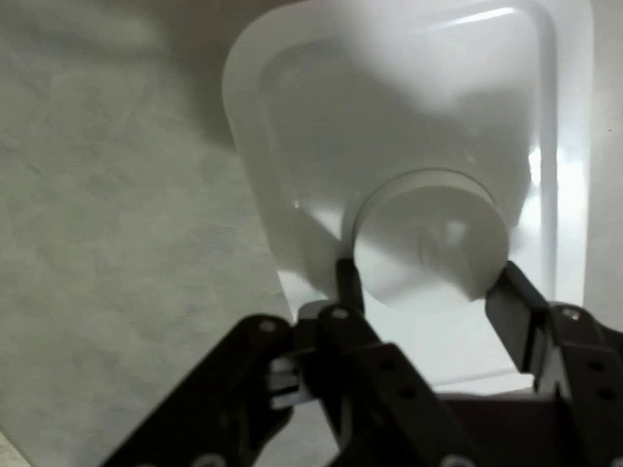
- I'm wondering whether the round button is less wide than 10 centimetres. (Y/N)
- Y
